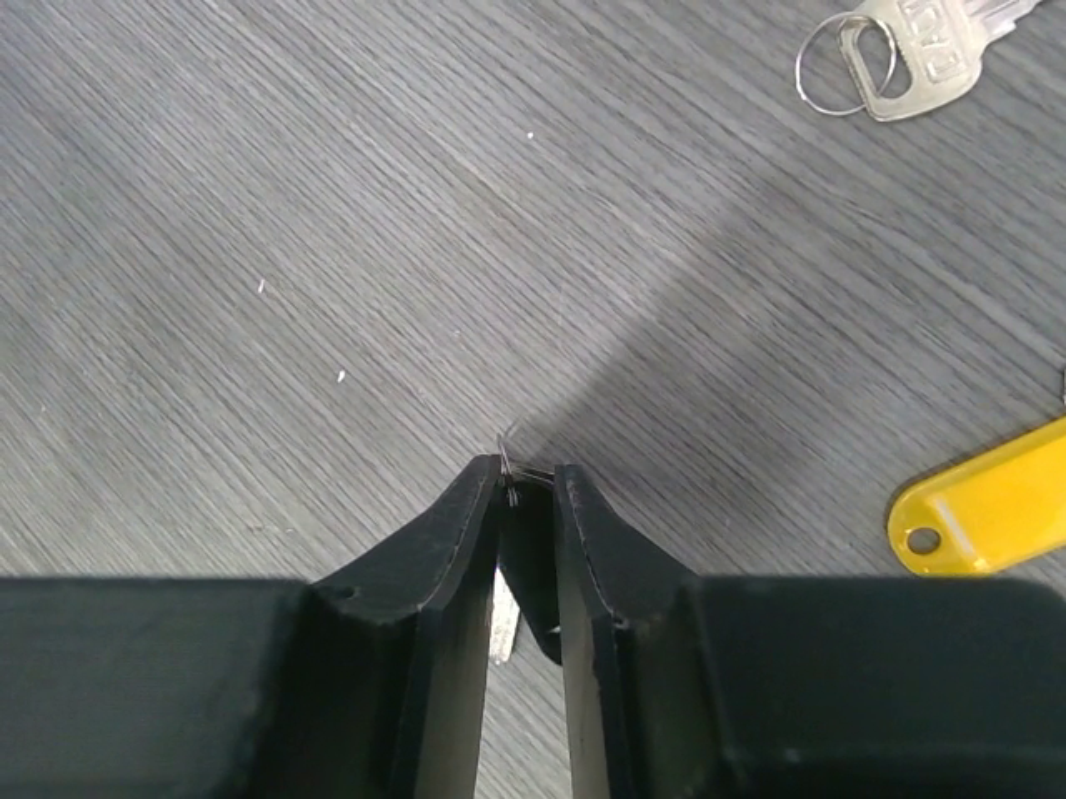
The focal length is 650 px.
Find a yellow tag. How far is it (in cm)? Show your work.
Position in the image: (983, 516)
Edges: (968, 459), (1014, 562)
Apparent size = sqrt((1014 - 968)^2 + (562 - 459)^2) = 113 px
Real size ≈ 2.1 cm
Distance = focal length * real size / apparent size = 650 * 2.1 / 113 = 12.1 cm
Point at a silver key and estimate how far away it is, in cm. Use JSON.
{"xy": [913, 60], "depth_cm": 11.9}
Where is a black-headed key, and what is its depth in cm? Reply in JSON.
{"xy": [530, 573], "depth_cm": 15.8}
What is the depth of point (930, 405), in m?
0.127
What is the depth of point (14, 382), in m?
0.218
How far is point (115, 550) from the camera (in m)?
0.212
